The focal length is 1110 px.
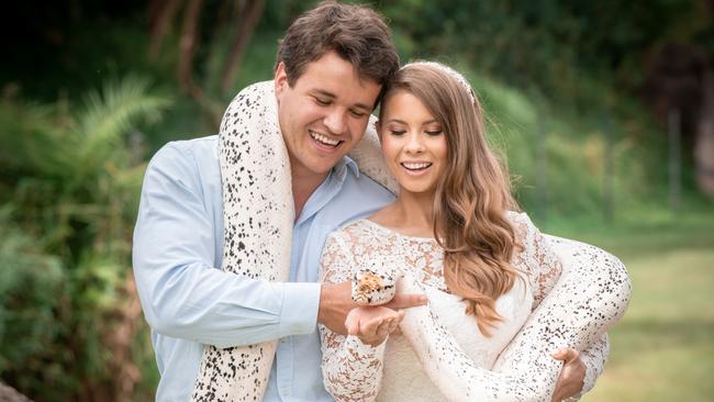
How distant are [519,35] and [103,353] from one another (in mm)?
11990

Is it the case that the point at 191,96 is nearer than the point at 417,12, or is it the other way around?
the point at 191,96

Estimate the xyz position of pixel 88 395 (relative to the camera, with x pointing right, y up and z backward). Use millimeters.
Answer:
(-1397, -1014, -5762)

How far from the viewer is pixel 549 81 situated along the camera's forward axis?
16.4 meters

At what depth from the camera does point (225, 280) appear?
2830 mm

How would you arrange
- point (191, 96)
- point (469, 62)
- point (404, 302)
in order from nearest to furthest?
point (404, 302), point (191, 96), point (469, 62)

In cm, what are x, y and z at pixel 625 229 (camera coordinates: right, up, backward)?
(319, -33, -1317)

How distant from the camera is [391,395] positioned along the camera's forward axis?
2.97 metres

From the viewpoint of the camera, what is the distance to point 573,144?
14.8m

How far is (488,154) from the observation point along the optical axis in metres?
3.13

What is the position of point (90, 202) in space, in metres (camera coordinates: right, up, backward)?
(-1.42, -0.01, -5.92)

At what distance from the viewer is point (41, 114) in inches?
264

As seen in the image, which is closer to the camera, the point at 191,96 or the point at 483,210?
the point at 483,210

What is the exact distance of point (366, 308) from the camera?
8.58 ft

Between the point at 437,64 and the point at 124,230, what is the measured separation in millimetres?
3170

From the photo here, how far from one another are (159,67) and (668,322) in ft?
16.1

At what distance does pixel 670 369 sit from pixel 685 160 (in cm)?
806

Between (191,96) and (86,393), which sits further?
(191,96)

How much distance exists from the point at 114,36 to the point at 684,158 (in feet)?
29.9

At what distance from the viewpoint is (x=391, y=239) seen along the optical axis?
3055 millimetres

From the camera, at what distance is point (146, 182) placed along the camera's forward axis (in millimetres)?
3055

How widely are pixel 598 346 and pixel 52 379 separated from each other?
10.9 ft

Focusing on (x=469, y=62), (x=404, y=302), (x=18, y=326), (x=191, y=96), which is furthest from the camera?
(x=469, y=62)
